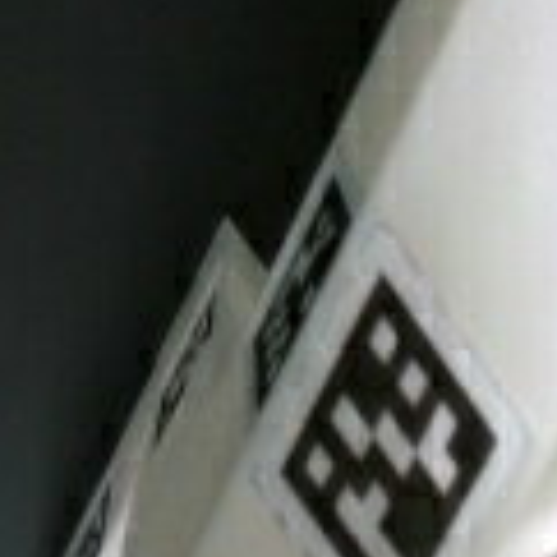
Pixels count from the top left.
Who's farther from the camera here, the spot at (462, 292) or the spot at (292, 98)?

The spot at (292, 98)

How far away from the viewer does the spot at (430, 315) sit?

9.3 cm

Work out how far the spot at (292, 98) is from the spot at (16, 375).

8.6 cm

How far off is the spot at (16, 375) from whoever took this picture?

19.4 cm

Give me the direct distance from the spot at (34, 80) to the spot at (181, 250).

4.6 cm

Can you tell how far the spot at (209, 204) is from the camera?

19.1 cm

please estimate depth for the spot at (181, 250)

19.2 cm

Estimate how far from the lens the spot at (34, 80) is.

18.3 cm

